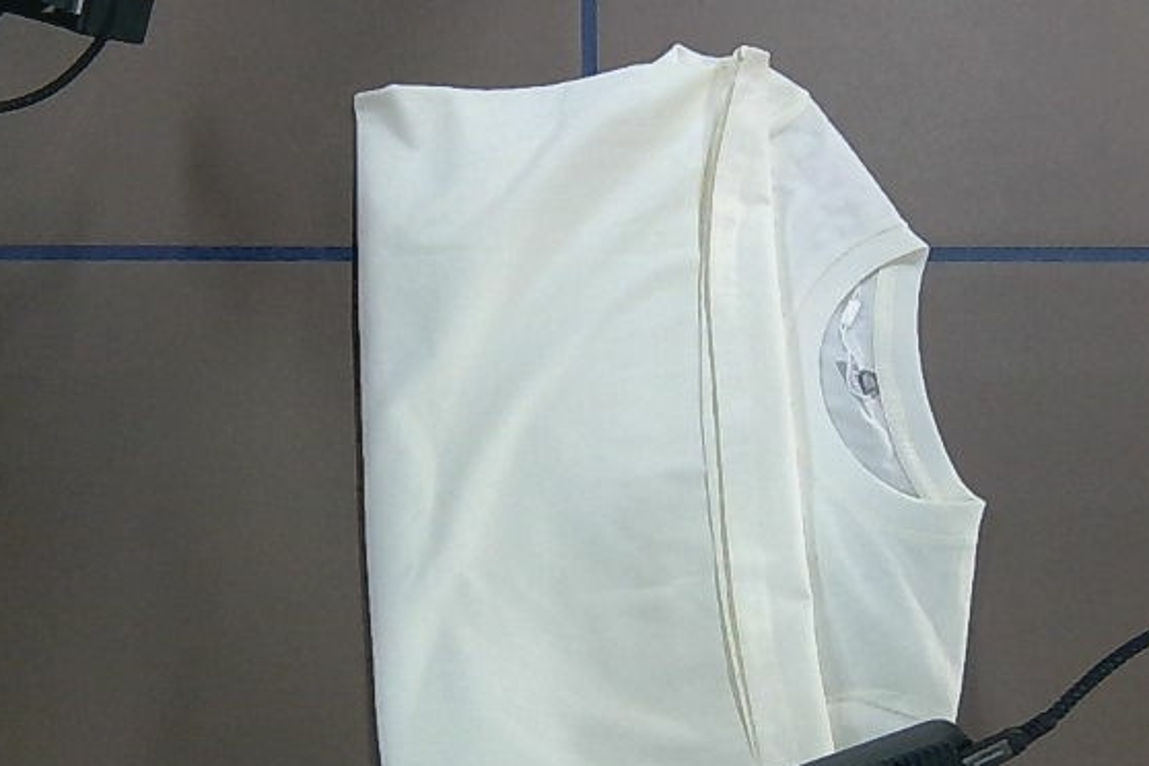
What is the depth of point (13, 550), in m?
0.826
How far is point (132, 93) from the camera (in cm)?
93.6
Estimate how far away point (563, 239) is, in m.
0.888
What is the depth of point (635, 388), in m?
0.856
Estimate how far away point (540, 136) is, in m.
0.899
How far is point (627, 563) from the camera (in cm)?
82.0
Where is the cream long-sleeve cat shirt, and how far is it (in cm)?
(672, 528), 82.6 cm
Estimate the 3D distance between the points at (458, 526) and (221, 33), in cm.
38.4
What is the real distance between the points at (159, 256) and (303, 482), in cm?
17.7
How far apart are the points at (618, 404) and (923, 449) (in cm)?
18.3
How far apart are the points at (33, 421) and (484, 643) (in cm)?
30.7
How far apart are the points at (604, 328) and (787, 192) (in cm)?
15.1
